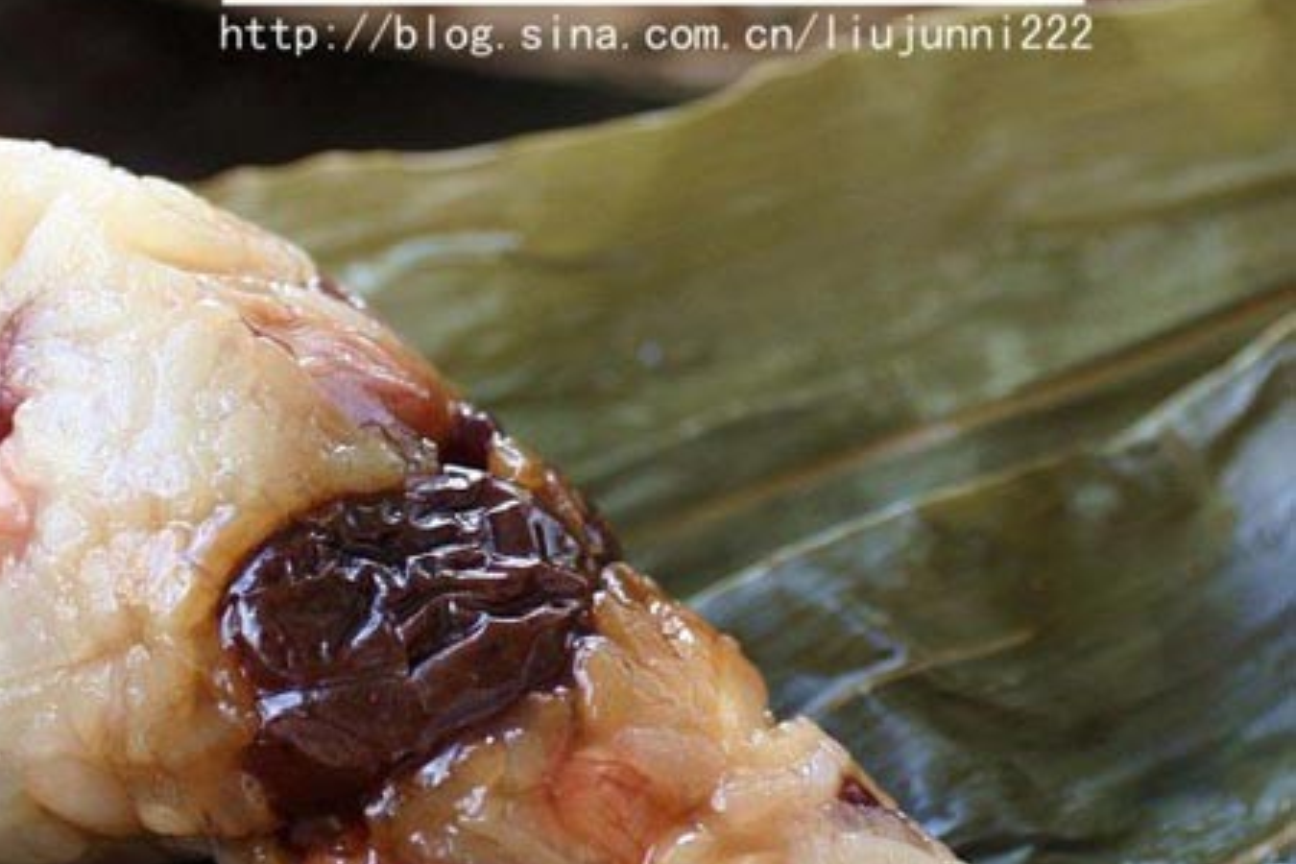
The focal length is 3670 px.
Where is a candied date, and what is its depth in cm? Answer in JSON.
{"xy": [401, 629], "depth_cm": 22.5}
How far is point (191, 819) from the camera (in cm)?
22.9
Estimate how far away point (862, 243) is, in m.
0.28
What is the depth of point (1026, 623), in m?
0.26
